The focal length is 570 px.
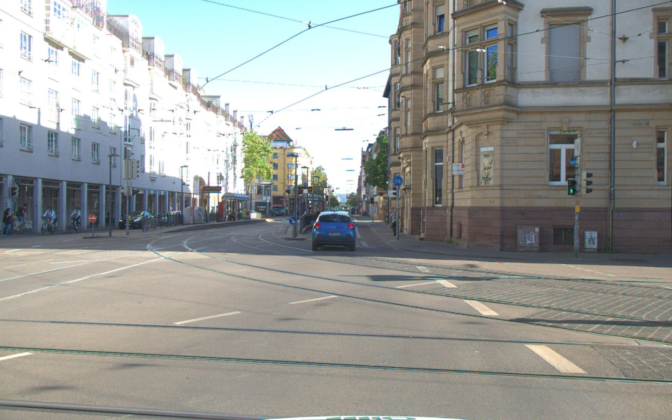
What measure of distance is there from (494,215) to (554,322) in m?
14.5

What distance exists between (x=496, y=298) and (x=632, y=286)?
4.06 metres

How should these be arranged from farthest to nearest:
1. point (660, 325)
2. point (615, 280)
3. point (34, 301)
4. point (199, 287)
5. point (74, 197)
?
point (74, 197) → point (615, 280) → point (199, 287) → point (34, 301) → point (660, 325)

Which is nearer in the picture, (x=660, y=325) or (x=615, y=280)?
(x=660, y=325)

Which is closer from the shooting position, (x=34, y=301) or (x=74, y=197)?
(x=34, y=301)

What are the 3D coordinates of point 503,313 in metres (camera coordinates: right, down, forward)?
(2.71, 1.70, 9.47)

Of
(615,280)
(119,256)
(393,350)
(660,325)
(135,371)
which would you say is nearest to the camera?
(135,371)

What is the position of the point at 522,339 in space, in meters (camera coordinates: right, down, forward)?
(2.45, 1.71, 7.64)

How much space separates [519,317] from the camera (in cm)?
902

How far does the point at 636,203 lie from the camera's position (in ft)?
71.9

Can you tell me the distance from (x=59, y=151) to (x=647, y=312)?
130 feet

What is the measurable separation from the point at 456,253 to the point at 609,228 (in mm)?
6180

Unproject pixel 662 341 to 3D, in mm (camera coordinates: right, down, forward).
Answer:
(4241, 1700, 7473)

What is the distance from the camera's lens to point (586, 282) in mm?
13364

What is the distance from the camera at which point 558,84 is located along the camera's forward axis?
22382mm

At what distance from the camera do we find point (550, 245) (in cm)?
2243

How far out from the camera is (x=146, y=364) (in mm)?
6446

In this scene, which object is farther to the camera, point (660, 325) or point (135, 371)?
point (660, 325)

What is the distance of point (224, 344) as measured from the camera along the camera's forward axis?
7.33 metres

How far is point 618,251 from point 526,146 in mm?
5222

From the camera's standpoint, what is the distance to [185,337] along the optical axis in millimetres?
7707

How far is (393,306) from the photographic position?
33.1 ft

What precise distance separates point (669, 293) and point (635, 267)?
6.08m
